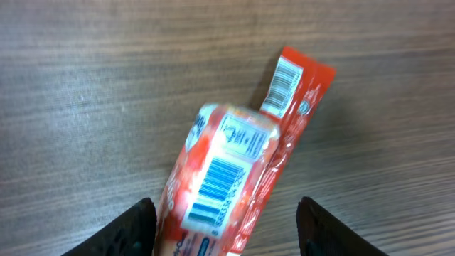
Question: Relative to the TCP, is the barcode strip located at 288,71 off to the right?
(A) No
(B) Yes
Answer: B

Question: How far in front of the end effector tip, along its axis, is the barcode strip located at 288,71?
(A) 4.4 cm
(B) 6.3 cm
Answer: B

